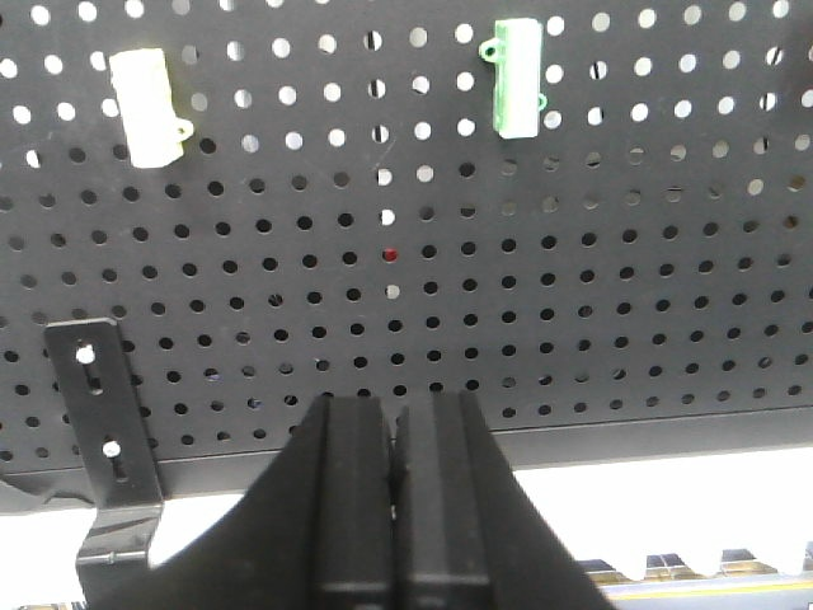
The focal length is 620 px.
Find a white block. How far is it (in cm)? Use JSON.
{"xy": [146, 103], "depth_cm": 21.3}
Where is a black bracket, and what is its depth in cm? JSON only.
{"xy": [103, 439], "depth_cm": 27.9}
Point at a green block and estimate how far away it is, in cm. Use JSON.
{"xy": [515, 76], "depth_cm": 21.2}
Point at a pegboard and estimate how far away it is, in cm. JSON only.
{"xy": [418, 294], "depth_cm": 26.1}
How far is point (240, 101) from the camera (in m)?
0.23
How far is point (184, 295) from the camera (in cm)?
25.6
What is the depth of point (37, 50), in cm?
22.0
